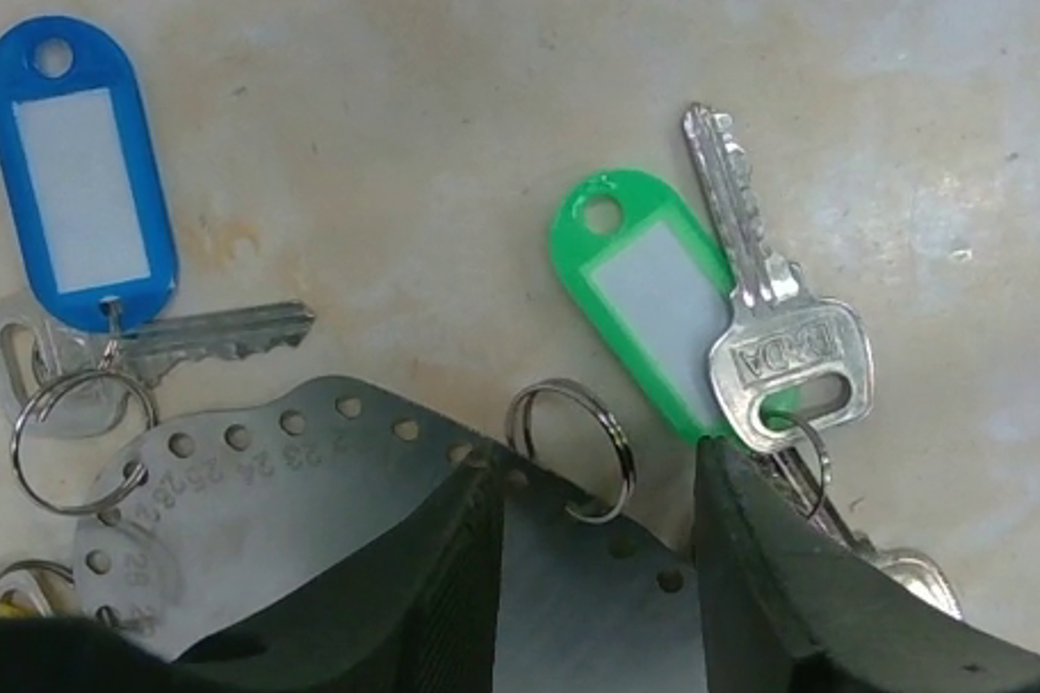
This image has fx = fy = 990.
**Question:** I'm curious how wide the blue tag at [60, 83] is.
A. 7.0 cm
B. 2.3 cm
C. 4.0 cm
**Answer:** B

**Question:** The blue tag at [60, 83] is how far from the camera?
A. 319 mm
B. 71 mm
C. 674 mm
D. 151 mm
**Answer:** D

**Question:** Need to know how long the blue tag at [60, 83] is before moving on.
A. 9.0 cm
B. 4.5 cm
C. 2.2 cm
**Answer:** B

